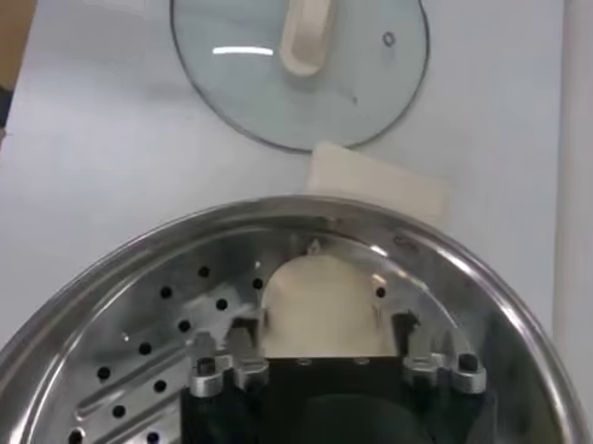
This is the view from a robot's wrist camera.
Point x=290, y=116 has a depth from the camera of 41.9cm.
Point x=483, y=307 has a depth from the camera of 21.7cm.
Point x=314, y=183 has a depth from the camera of 21.1cm.
